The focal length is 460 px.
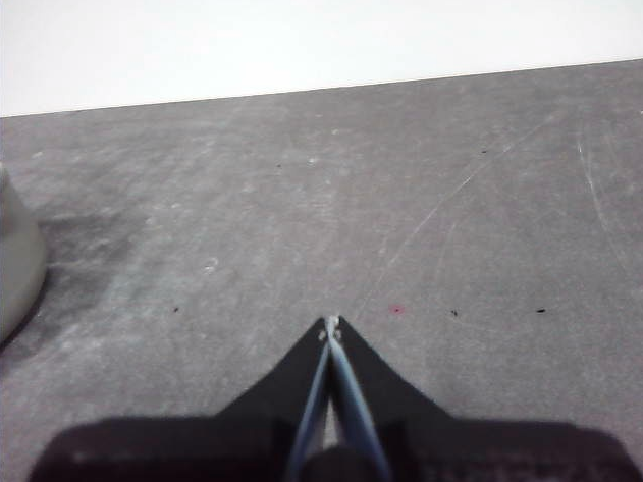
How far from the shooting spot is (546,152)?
46.1 cm

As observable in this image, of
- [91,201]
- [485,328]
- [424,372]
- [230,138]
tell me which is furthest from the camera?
[230,138]

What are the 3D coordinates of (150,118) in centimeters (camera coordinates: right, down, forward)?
(-26.7, -19.1, 72.7)

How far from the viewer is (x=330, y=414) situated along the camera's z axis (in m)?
0.24

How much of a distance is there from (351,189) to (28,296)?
280 mm

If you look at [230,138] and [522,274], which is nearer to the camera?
[522,274]

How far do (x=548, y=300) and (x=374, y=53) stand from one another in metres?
0.54

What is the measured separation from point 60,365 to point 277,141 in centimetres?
36.6

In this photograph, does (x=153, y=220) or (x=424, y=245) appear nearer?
(x=424, y=245)

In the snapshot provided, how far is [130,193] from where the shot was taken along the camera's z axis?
1.669ft

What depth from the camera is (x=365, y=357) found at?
0.10 m

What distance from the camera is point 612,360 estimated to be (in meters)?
0.25

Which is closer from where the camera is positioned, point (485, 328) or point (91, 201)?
point (485, 328)

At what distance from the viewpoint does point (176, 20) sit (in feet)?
2.36

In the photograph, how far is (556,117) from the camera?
529 millimetres

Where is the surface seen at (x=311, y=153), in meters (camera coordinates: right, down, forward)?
(-0.012, -0.103, 0.538)

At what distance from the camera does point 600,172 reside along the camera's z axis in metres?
0.41

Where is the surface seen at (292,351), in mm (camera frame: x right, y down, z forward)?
(-7, 25, 105)

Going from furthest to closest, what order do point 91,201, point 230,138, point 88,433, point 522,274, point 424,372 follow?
point 230,138
point 91,201
point 522,274
point 424,372
point 88,433

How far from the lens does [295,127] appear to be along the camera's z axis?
0.61 metres

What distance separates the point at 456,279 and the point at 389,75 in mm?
501

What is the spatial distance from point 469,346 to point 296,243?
0.17m

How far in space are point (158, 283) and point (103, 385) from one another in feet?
0.32
